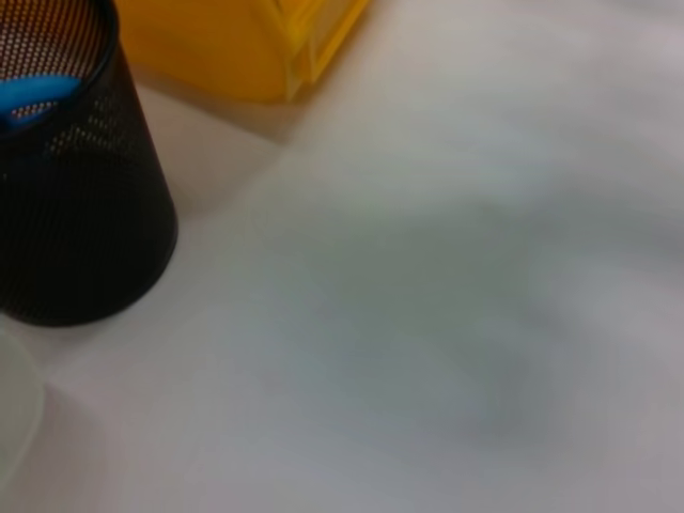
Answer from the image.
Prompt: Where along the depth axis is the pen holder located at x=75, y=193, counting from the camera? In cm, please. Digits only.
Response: 19.2

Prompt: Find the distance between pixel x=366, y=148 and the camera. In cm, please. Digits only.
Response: 29.5

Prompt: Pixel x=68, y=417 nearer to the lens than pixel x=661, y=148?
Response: yes

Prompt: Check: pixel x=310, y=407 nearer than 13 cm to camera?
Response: no

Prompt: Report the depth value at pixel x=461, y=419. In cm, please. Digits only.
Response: 23.4

